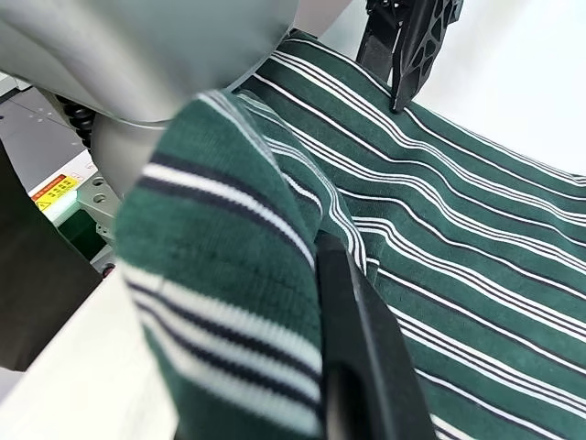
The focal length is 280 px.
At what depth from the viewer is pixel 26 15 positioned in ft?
0.26

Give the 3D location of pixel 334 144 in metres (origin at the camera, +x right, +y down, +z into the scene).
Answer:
(0.020, -0.047, 0.149)

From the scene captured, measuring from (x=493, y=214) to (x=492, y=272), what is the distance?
4.5 cm

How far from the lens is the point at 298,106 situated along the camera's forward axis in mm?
148

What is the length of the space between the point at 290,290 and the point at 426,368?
3.63 inches

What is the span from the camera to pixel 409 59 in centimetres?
16.6

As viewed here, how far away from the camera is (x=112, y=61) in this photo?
98 mm

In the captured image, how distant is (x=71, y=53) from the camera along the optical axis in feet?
0.30

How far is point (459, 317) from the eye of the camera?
129 millimetres

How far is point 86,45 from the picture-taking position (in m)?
0.09

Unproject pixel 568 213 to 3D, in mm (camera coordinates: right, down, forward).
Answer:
(183, -13, 185)

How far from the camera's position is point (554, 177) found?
0.20m

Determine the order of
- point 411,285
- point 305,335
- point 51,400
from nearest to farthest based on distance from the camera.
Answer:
1. point 305,335
2. point 51,400
3. point 411,285

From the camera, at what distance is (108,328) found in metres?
0.11

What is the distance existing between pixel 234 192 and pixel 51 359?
0.325ft

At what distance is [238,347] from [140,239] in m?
0.03

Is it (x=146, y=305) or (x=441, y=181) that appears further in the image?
(x=441, y=181)

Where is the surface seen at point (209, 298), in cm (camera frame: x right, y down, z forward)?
(-1.9, 1.4, 6.0)

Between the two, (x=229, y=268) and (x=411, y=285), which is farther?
(x=411, y=285)

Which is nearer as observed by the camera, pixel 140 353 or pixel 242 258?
pixel 242 258

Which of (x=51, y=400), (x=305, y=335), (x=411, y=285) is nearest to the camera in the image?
(x=305, y=335)

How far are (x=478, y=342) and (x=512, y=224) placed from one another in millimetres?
86

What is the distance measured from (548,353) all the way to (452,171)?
108mm
